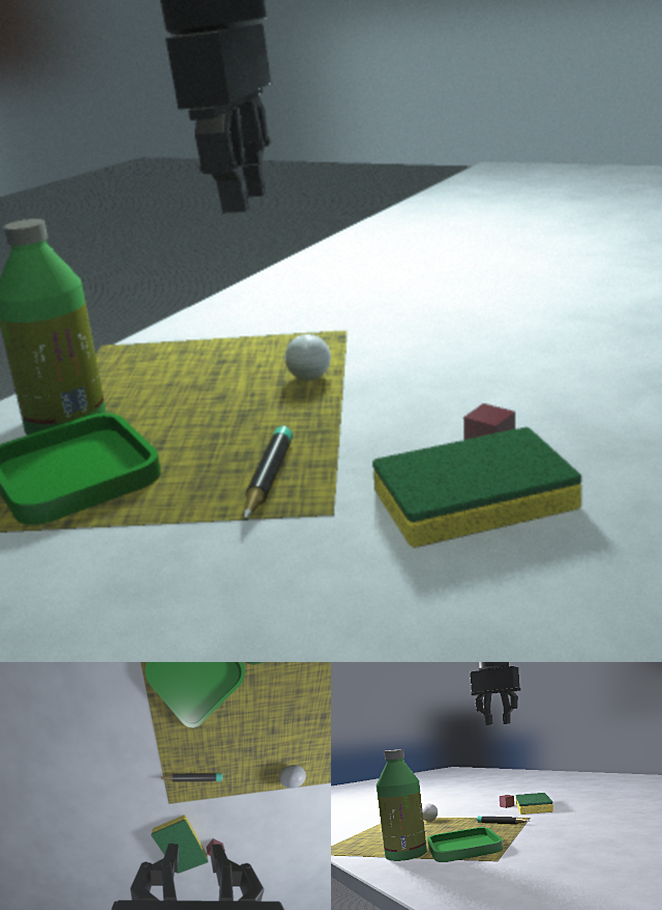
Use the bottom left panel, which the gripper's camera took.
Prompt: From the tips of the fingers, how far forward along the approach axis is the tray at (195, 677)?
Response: 19.0 centimeters

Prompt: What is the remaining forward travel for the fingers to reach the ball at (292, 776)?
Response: 16.3 centimeters

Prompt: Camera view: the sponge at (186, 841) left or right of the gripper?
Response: Left

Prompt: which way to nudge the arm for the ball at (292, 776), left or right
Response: Right

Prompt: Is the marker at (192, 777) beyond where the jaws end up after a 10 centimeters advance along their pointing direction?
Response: Yes

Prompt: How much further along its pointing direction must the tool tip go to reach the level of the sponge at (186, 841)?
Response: 17.8 centimeters

